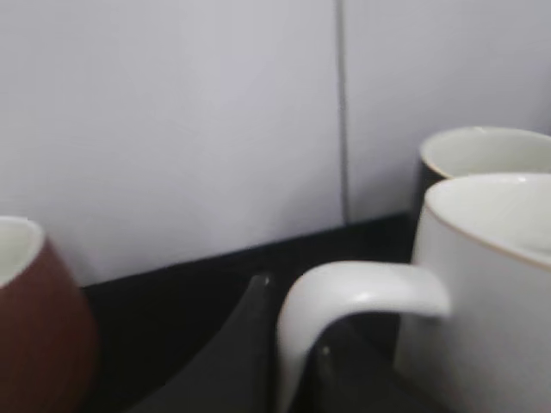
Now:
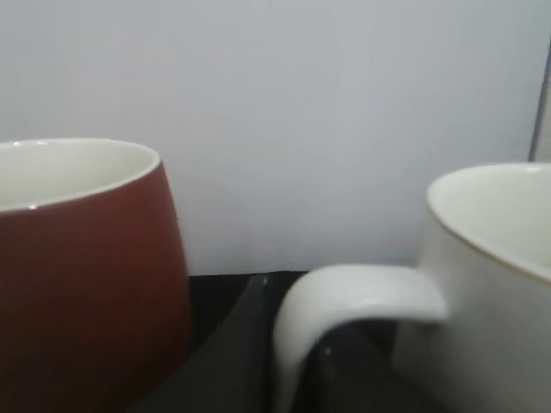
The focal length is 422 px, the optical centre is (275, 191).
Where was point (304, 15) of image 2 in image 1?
[103, 61]
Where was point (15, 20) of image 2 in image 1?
out of view
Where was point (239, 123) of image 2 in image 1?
[74, 153]
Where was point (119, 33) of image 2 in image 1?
out of view
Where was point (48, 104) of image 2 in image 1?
out of view
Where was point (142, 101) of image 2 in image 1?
out of view
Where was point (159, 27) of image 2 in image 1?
out of view
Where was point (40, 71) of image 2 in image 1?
out of view
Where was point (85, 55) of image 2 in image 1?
out of view
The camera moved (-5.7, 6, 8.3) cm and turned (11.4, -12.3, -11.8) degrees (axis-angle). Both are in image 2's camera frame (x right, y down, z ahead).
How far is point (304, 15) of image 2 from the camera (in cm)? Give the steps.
Match in image 1: (103, 61)
Lens distortion: small
Corrected for the turn = (103, 61) rotated by (-11.4, 12.3, 11.8) degrees = (225, 133)
Disparity in y = 133 − 15 = 118 px
Pixels from centre = 133 − 191 = -58 px
Depth = (focal length × move down − pixels from centre × move ahead) / disparity = (422 × 6 − (-58) × 8.3) / 118 = (2532 − (-481.4)) / 118 = 3013.4 / 118 = 25.5 cm
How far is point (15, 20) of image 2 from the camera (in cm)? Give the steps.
Match in image 1: out of view, so can't triangulate
Estimated depth ≈ 26.5 cm
